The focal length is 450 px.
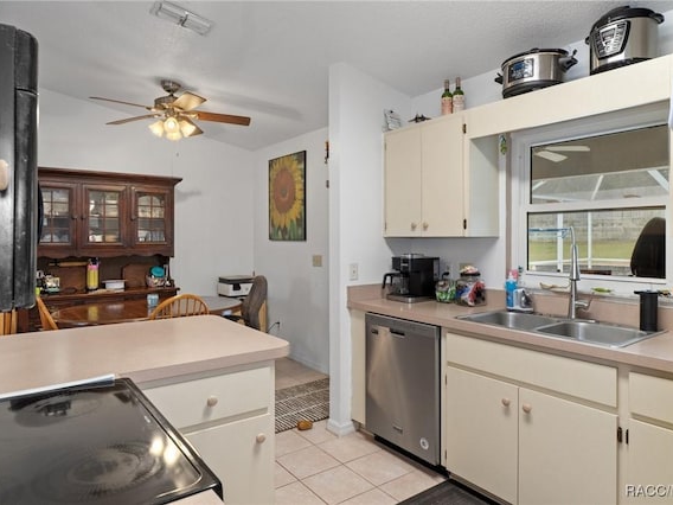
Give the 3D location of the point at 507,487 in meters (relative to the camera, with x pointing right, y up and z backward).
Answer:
(0.79, -1.09, -2.09)

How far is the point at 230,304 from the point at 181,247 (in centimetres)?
144

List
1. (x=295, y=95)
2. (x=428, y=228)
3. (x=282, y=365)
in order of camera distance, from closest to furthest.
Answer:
1. (x=428, y=228)
2. (x=295, y=95)
3. (x=282, y=365)

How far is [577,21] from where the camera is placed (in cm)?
227

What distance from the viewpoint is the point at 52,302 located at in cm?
394

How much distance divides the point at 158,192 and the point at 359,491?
11.5ft

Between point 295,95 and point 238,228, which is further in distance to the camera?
point 238,228

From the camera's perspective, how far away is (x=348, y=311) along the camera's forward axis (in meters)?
3.00

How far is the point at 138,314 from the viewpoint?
335 cm

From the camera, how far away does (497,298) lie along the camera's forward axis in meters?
2.81

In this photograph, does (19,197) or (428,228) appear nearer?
(19,197)

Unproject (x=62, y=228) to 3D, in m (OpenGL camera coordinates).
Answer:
(-2.53, 0.22, -4.14)

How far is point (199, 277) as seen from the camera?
506 centimetres

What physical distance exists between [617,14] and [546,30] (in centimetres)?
41

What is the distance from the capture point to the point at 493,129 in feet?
8.19

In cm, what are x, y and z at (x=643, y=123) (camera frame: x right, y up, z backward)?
(152, 64, -224)

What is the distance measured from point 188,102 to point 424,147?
164 centimetres

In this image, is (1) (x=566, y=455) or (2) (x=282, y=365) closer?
(1) (x=566, y=455)

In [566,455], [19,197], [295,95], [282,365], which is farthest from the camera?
[282,365]

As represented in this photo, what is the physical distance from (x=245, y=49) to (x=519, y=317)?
239 cm

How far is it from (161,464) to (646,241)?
2.38 metres

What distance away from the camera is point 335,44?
277 cm

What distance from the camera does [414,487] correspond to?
2.34 metres
